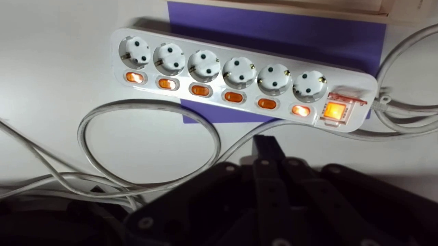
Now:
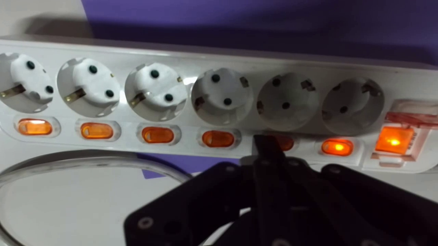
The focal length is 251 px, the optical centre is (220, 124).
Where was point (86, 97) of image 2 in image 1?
[163, 65]
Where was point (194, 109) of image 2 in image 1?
[223, 78]
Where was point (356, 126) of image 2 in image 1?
[313, 99]
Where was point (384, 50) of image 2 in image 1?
[338, 59]
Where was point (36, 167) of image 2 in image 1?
[121, 105]
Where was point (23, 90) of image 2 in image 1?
[130, 56]
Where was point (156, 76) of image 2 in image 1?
[204, 57]
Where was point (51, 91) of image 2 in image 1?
[144, 59]
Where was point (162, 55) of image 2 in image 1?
[210, 46]
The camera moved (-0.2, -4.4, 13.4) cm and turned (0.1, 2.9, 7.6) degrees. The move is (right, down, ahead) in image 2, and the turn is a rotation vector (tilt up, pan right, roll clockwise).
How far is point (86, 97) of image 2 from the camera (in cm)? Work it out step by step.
Match in image 1: (163, 65)
Lens distortion: small
With the camera's turn undone = (163, 65) rotated by (-0.1, -2.9, -7.6) degrees = (142, 74)
Parallax in x = 142 - 86 = 56 px
Pixels from centre = 142 - 220 = -78 px
Depth = (focal length * move right - pixels from centre * move ahead) / parallax = (251 * (-0.2) - (-78) * 13.4) / 56 = (-50.2 - (-1045.2)) / 56 = 995 / 56 = 17.8 cm
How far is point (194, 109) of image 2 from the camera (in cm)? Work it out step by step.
Match in image 1: (223, 78)
Lens distortion: small
With the camera's turn undone = (223, 78) rotated by (-0.1, -2.9, -7.6) degrees = (204, 79)
Parallax in y = 79 - 109 = -30 px
Pixels from centre = 79 - 124 = -45 px
Depth = (focal length * move down - pixels from centre * move ahead) / parallax = (251 * (-4.4) - (-45) * 13.4) / (-30) = (-1104.4 - (-603)) / (-30) = -501.4 / (-30) = 16.7 cm
